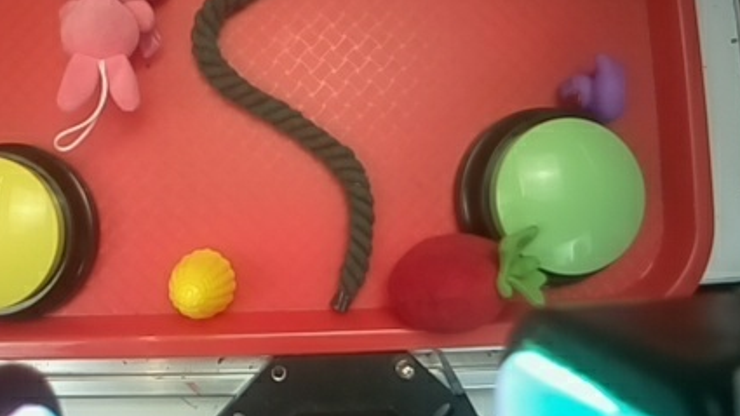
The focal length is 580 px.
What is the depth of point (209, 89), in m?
0.290
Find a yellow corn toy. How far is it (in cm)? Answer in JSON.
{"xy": [202, 286], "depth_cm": 25.5}
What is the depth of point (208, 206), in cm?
28.8
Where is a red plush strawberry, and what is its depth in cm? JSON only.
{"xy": [448, 286], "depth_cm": 24.4}
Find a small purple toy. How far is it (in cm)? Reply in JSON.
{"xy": [594, 86], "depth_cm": 26.8}
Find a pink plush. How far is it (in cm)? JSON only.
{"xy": [107, 21], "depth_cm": 25.6}
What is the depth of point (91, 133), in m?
0.289
